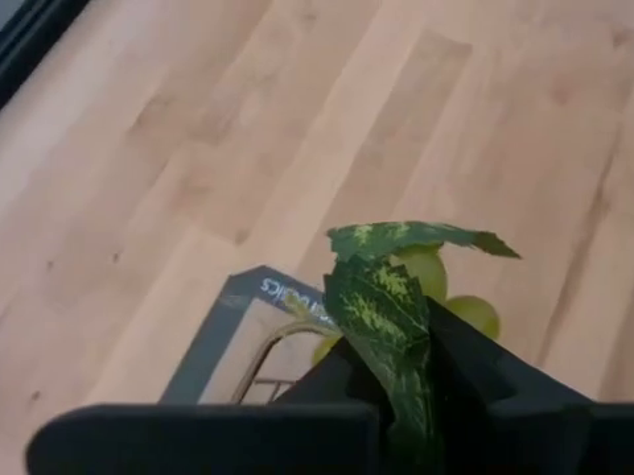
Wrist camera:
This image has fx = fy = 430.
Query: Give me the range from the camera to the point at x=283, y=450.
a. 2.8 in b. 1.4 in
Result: b
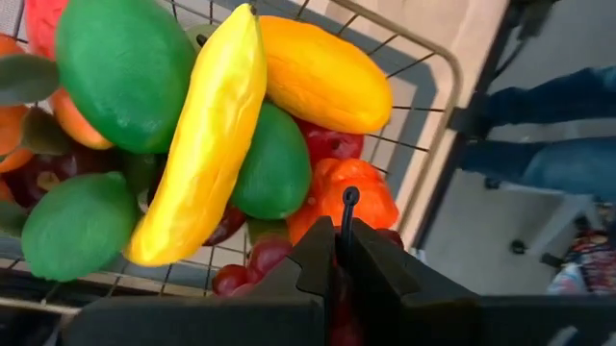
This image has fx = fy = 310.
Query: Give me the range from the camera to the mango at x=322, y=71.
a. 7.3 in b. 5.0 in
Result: a
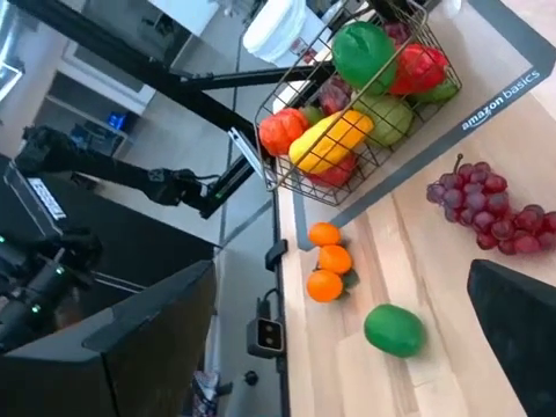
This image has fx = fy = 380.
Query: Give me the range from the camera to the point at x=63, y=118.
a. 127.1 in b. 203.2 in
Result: b
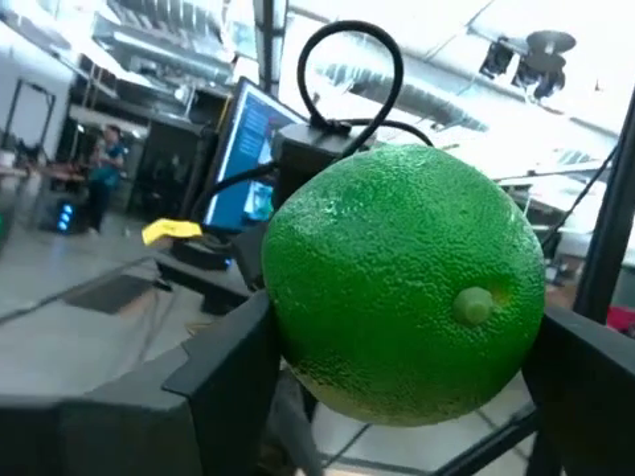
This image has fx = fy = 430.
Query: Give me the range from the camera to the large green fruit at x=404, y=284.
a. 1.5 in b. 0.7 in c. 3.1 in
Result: c
